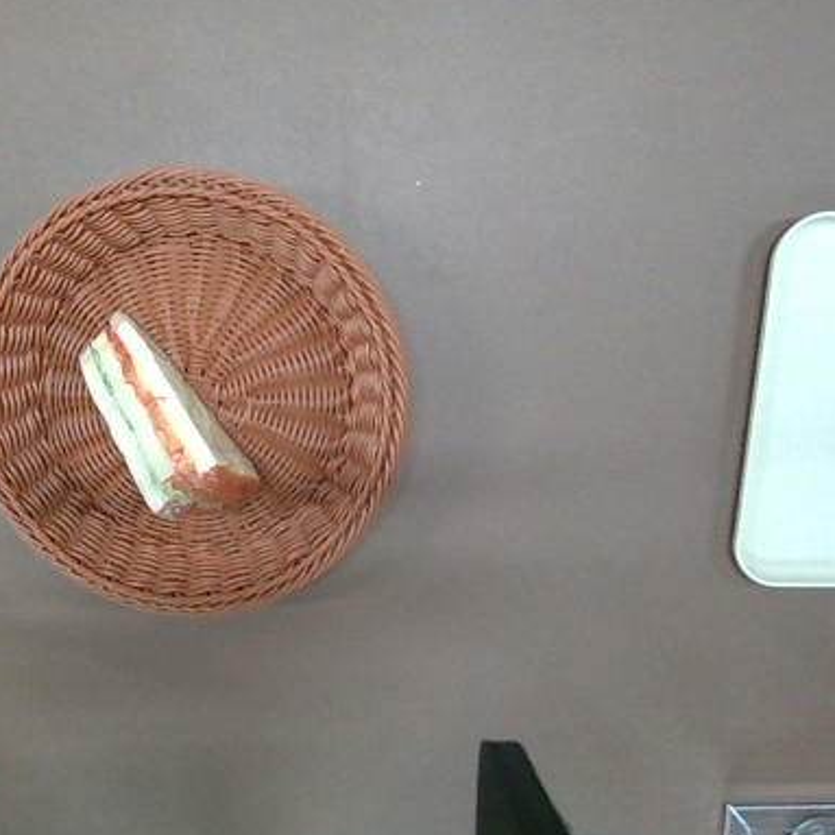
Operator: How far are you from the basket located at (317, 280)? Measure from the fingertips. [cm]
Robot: 44.6
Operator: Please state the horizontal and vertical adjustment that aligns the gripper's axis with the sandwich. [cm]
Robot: 7.0 to the left, 3.5 up
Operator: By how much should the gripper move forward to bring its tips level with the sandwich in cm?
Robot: 36.3
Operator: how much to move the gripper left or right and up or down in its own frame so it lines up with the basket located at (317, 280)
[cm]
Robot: 2.6 to the right, 12.0 up
